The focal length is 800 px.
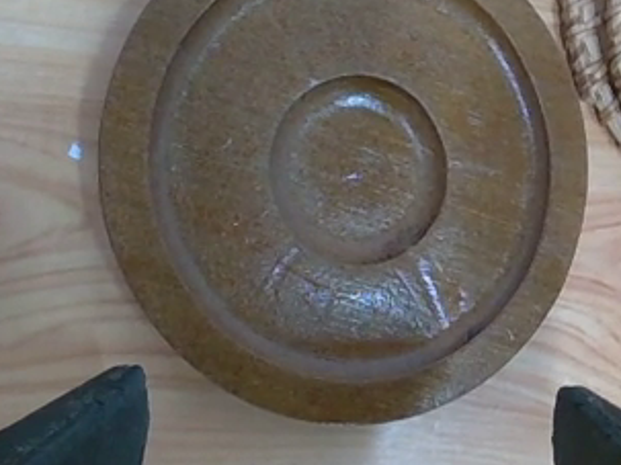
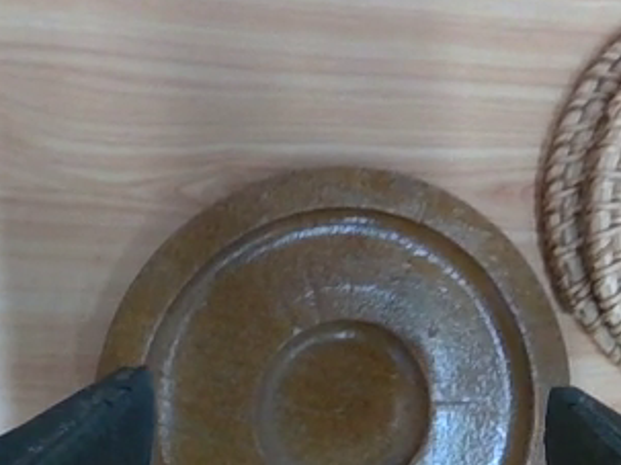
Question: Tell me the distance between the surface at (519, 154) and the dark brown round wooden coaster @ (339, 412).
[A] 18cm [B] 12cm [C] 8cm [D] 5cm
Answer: C

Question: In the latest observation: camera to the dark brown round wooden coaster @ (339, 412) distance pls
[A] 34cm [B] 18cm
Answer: B

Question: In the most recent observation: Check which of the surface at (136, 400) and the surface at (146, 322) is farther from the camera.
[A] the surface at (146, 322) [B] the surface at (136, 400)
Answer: A

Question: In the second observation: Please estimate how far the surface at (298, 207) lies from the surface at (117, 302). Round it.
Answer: 4cm

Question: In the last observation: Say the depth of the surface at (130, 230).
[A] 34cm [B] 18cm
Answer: B

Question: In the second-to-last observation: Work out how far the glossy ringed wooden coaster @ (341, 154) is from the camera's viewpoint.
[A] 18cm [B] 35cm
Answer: A

